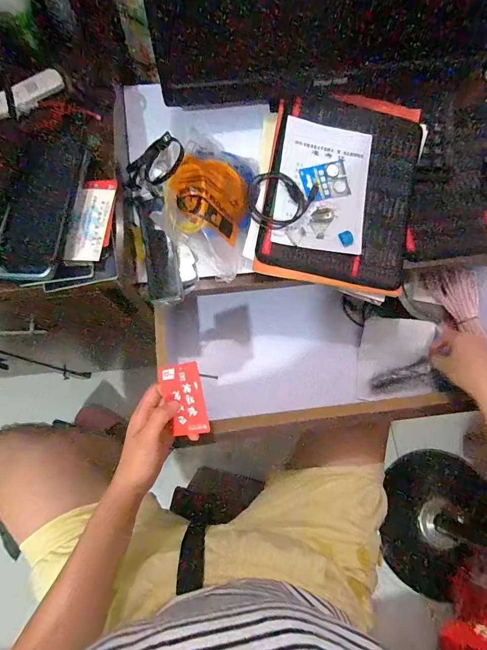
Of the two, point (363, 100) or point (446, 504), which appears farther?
point (446, 504)

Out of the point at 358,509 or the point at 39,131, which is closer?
the point at 39,131

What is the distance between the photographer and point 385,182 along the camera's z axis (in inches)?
19.34

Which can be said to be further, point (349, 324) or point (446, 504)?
point (446, 504)

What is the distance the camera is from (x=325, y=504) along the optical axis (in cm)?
50.5

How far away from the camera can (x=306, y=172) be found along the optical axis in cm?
47.3

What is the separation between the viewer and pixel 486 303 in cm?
53.5

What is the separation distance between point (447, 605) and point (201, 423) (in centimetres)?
86.4

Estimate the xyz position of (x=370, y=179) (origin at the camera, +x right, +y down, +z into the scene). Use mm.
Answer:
(181, -208, 486)

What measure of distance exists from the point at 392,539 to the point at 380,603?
0.158 meters

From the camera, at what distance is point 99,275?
1.212 ft

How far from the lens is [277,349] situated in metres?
0.589

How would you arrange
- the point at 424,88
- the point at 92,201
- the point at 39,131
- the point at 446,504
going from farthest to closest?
the point at 446,504 > the point at 424,88 > the point at 39,131 > the point at 92,201

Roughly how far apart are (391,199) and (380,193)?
0.063ft

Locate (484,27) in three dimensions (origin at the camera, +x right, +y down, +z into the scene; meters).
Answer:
(0.316, -0.389, 0.447)

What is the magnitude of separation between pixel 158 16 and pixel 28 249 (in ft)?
1.078

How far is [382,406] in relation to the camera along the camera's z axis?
0.480 meters

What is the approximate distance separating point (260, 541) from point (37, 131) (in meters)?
0.606

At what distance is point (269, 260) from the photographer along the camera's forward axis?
1.521 feet

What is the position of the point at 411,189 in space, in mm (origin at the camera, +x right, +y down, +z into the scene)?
(246, -198, 499)

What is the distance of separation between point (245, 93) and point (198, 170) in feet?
0.429

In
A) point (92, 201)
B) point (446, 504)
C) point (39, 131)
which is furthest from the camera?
point (446, 504)

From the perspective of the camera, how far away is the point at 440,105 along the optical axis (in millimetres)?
496
